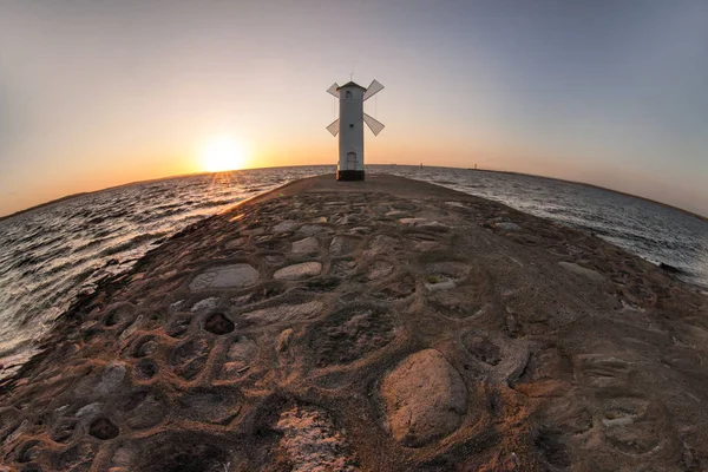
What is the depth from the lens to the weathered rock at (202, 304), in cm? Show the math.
Opposite edges: (190, 308), (218, 301)
Actual size across the line of sight ≈ 34.9 cm
Size in pixels = √((218 − 190)² + (308 − 301)²) = 29 px
Focal length ≈ 330 px
Depth = focal length × actual size / size in pixels = 330 × 34.9 / 29 = 397.1 cm
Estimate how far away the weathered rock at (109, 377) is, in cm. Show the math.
Opposite edges: (119, 362), (104, 395)
Actual size across the line of sight ≈ 34.2 cm
Size in pixels = √((119 − 104)² + (395 − 362)²) = 36 px
Depth = focal length × actual size / size in pixels = 330 × 34.2 / 36 = 313.5 cm
